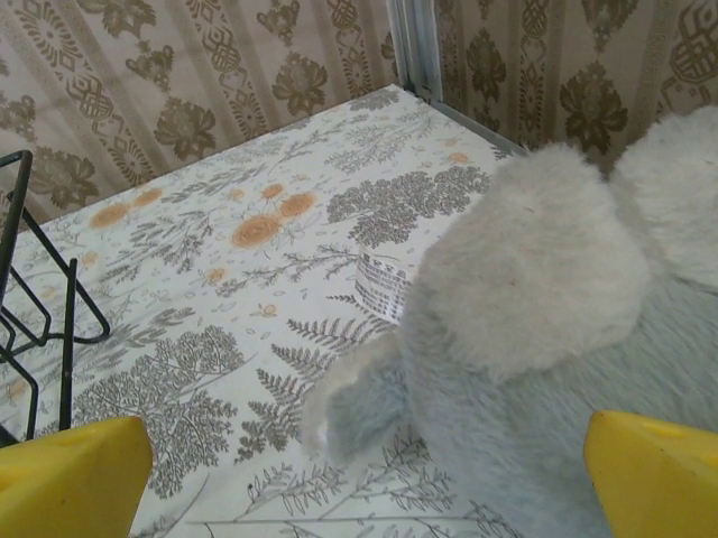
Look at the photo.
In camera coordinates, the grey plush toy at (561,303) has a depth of 114mm.
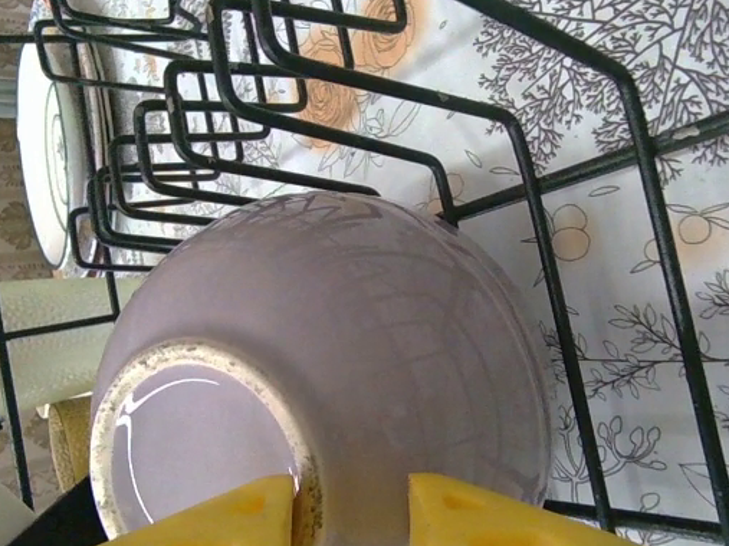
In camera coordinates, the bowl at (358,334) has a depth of 97mm.
